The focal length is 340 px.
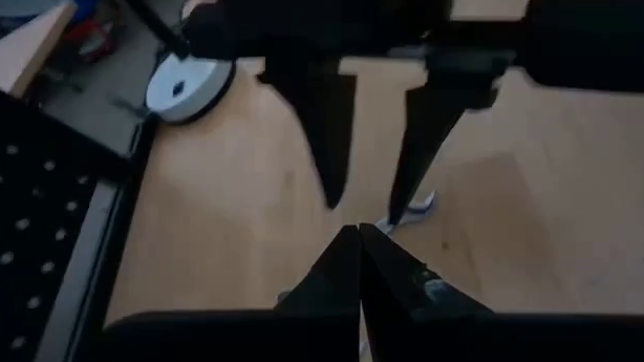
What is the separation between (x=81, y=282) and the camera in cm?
34.1

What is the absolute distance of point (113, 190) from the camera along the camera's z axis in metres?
0.398

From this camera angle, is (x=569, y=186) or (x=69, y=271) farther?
(x=69, y=271)

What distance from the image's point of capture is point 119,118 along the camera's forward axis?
17.49 inches

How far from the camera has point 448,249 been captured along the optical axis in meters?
0.224

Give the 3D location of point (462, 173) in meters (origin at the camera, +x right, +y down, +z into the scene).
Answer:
(0.101, -0.005, 0.243)

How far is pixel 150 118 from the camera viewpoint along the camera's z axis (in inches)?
17.76

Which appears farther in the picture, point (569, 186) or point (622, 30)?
point (569, 186)

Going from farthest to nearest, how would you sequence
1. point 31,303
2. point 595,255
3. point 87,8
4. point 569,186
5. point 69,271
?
point 87,8 → point 69,271 → point 31,303 → point 569,186 → point 595,255

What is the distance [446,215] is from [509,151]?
6.3cm

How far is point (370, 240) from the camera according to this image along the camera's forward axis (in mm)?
91

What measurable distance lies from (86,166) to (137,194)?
61mm

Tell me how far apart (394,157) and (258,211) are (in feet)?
0.432

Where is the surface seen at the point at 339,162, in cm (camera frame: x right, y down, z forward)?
(0.9, -1.0, 17.9)

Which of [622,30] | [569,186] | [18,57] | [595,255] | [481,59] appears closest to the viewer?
[622,30]

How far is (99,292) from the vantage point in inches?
13.31

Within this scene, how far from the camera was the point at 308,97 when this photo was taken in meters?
0.158

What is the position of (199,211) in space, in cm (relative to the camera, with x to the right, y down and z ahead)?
(-12.4, 3.1, 34.7)

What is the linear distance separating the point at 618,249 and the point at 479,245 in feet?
0.231

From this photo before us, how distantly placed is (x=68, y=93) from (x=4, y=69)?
6.328ft

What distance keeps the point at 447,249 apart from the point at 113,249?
13.27 inches

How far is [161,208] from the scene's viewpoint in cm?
37.7

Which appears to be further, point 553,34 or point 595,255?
point 595,255
